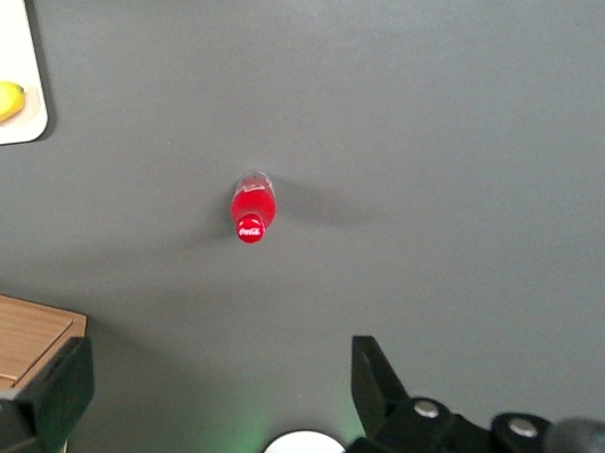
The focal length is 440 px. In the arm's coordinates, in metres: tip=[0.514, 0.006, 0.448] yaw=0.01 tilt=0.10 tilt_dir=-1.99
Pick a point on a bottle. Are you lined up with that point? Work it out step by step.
Bottle: pixel (252, 207)
Spot straight below the gripper: (252, 160)
Error right in the picture ≈ 0.004 m
Error up in the picture ≈ -0.027 m
Picture right, in the arm's axes = (cos(yaw), sin(yaw)) = (cos(0.01), sin(0.01)) = (1.000, 0.010)
Picture up, in the arm's axes = (-sin(yaw), cos(yaw)) = (-0.010, 1.000)
Move = error right × picture right + error up × picture up = 0.004 × (1.000, 0.010) + (-0.027) × (-0.010, 1.000) = (0.004, -0.027) m
Target = tip + move = (0.514, 0.006) + (0.004, -0.027) = (0.518, -0.021) m
Distance to move = √(0.004² + (-0.027)²) = 0.027 m
Lined up (within 0.02 m)? 0.027 ≥ 0.02, so no
